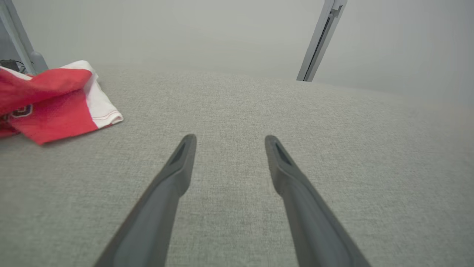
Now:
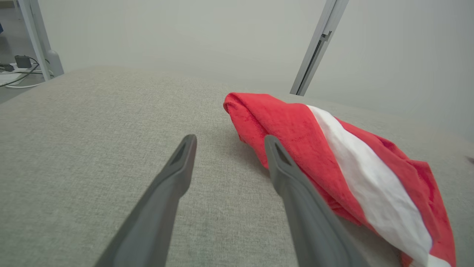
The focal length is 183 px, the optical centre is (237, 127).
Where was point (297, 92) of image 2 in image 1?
[304, 78]
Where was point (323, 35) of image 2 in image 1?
[332, 10]
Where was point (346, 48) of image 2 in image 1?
[359, 24]
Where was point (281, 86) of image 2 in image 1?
[288, 72]
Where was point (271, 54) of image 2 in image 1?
[275, 36]
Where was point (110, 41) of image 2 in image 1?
[95, 36]
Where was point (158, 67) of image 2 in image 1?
[151, 60]
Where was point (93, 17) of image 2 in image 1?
[73, 10]
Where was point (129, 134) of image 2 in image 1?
[115, 157]
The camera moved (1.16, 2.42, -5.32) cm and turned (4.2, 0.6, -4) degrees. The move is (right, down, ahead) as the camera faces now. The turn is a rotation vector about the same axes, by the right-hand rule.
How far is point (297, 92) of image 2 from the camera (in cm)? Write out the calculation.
Match in image 1: (304, 78)
Lens distortion: small
Corrected for the turn = (304, 78) rotated by (-4.2, -0.6, 4) degrees = (304, 97)
Shift in x = 304 - 297 = 7 px, too small to triangulate
Estimated depth: about 80.4 cm
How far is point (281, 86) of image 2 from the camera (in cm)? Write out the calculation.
Match in image 1: (288, 72)
Lens distortion: small
Corrected for the turn = (288, 72) rotated by (-4.2, -0.6, 4) degrees = (288, 90)
Shift in x = 288 - 281 = 7 px, too small to triangulate
Estimated depth: about 76.1 cm
